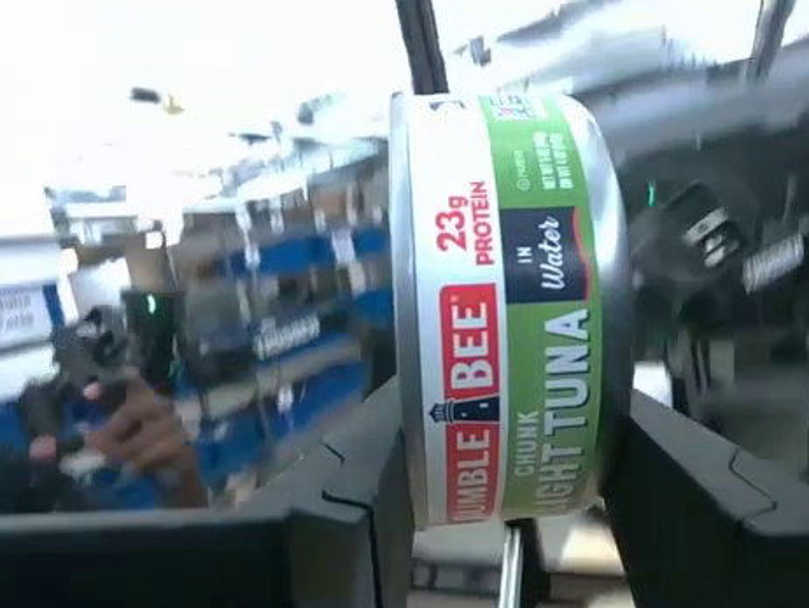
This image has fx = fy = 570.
Where in the image do you see a green-labelled tuna tin, and how far from the camera (in inches)?
(506, 307), 3.2 inches

